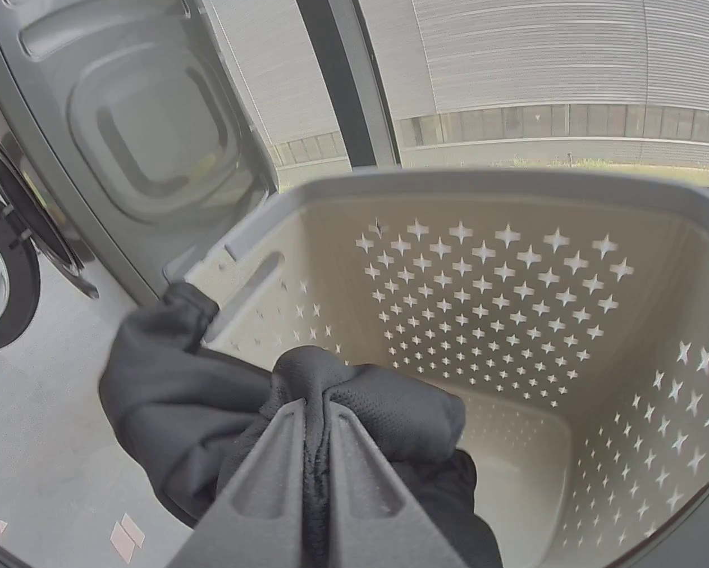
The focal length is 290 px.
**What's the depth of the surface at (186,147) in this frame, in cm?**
37.9

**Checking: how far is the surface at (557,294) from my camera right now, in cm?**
24.4

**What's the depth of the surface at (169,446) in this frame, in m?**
0.113

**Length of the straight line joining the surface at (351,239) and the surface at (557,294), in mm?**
209

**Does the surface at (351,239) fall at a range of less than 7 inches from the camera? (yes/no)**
No.

